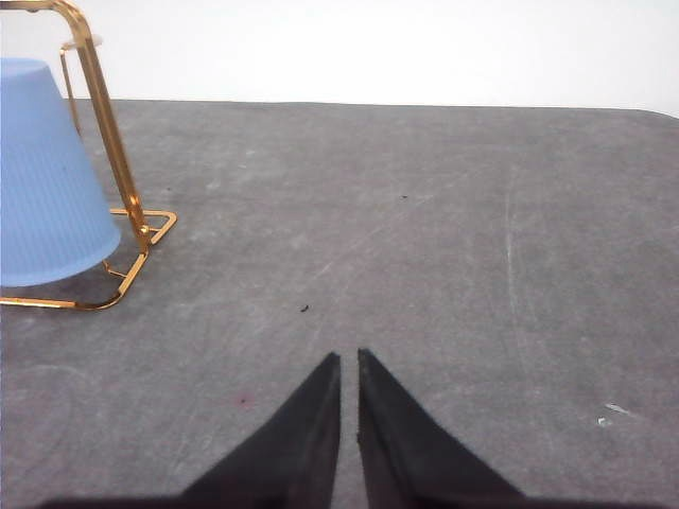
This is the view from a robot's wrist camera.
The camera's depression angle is 34 degrees.
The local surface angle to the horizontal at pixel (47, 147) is 85 degrees.
